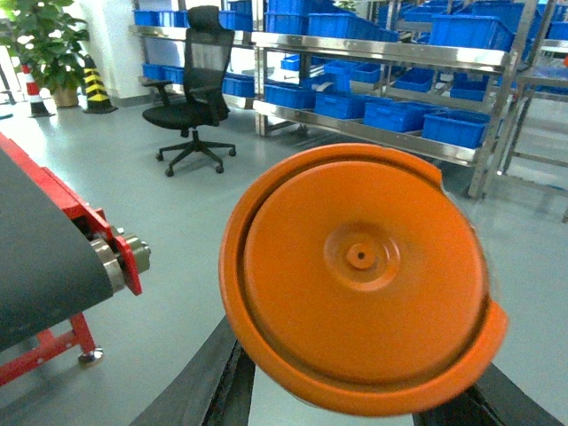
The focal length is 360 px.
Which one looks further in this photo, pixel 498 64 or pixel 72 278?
pixel 498 64

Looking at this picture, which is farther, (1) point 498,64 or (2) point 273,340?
(1) point 498,64

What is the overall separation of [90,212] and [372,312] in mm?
621

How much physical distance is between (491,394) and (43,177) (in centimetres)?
83.4

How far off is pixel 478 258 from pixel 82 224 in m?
0.666

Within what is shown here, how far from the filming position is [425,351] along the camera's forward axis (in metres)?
0.063

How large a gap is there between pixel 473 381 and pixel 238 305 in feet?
0.145

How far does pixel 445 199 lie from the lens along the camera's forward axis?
0.067m

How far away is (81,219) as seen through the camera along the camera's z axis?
23.92 inches

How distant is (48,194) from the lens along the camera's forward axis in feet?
2.089

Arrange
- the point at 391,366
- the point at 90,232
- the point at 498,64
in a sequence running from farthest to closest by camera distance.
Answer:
the point at 498,64 → the point at 90,232 → the point at 391,366

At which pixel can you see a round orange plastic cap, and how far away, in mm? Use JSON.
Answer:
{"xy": [360, 276], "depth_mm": 66}

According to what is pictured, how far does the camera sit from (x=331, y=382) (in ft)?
0.209

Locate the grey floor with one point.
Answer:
(177, 293)

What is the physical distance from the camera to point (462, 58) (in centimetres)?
199.0

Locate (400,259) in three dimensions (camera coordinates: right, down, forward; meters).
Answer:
(0.020, 0.007, 0.066)

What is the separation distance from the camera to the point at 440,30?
2034 mm

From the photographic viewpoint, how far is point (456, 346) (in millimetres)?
64

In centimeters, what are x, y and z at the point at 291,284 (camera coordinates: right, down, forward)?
(0.0, 1.2, 6.6)
